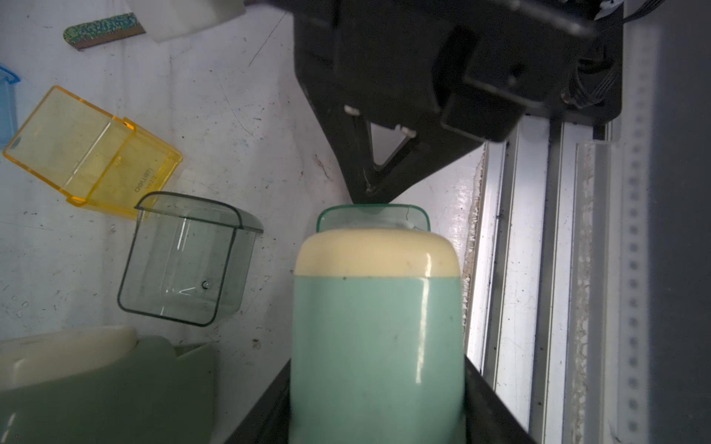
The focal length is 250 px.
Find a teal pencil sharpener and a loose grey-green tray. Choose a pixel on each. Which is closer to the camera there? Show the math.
Teal pencil sharpener: pixel (377, 327), depth: about 6.5 cm
Loose grey-green tray: pixel (184, 262), depth: about 14.6 cm
Comparison: 6.5 < 14.6
Answer: teal pencil sharpener
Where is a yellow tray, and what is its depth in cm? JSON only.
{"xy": [88, 150], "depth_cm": 15.5}
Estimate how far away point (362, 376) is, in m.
0.06
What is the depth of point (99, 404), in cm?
7.7
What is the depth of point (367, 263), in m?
0.07
